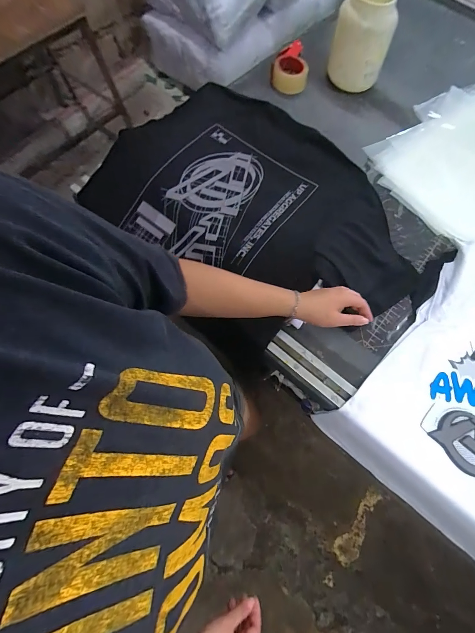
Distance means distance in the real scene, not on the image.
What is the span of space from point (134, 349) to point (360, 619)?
1.54m

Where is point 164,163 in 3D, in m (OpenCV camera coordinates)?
(-0.155, -0.359, 0.696)

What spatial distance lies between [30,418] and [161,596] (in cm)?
18.3

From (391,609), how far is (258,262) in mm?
1441

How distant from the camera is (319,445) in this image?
1.32 metres

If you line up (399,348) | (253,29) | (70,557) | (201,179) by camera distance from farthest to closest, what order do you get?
(253,29)
(201,179)
(399,348)
(70,557)

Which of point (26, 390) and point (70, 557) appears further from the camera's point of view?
point (70, 557)

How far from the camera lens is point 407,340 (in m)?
0.61

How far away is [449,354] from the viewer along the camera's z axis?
589 millimetres

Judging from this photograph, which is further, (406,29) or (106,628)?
(406,29)

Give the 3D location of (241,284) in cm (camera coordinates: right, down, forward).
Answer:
(1.4, -5.2, 45.4)

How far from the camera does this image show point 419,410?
56.2cm

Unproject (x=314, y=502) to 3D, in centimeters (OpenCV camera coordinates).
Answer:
(34.8, 77.2, 127.8)

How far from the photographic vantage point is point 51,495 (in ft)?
0.64

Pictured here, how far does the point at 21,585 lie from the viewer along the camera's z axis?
18.5 centimetres

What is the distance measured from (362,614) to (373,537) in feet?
0.82

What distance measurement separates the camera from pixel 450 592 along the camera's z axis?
3.597ft

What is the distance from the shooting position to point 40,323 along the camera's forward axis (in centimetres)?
18.7

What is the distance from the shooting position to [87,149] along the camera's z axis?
169.7 cm

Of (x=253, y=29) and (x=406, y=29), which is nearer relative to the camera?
(x=406, y=29)

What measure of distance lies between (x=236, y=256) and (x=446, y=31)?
1.17 metres

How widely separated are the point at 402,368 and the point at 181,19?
1996 millimetres

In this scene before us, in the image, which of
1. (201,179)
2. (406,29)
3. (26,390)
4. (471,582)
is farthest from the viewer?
(471,582)
